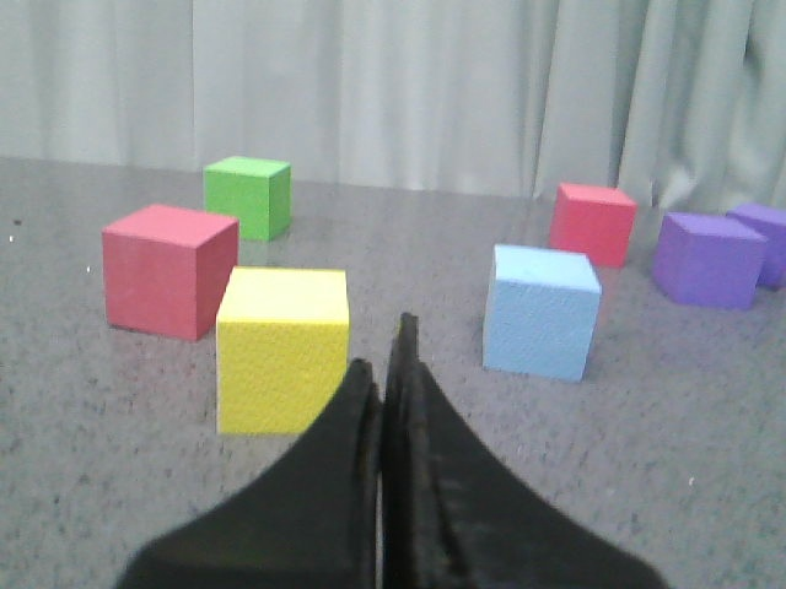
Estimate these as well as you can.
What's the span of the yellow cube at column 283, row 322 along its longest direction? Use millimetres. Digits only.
85
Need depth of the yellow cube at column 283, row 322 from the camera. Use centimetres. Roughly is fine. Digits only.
27
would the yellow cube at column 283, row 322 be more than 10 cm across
no
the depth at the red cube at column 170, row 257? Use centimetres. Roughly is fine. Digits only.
35
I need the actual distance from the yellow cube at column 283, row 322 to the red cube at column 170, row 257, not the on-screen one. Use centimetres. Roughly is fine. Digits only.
12
